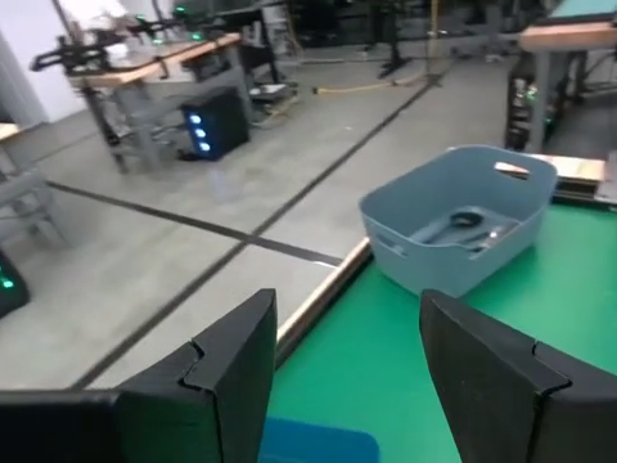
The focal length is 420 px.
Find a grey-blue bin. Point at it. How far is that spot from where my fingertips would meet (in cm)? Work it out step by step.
Where the fingertips would meet: at (348, 308), depth ≈ 11.0 cm
Grey-blue bin: at (429, 263), depth ≈ 52.6 cm
Ahead = object depth - fingertip depth = 52.6 - 11.0 = 41.6 cm
Right of the fingertips ≈ 14.1 cm
Down from the fingertips ≈ 1.6 cm
Straight-line distance = √(ahead² + right² + down²) = √(41.6² + 14.1² + 1.6²) = 44.0 cm
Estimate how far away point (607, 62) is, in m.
2.641
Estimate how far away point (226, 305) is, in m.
1.918
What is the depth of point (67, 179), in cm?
372.7
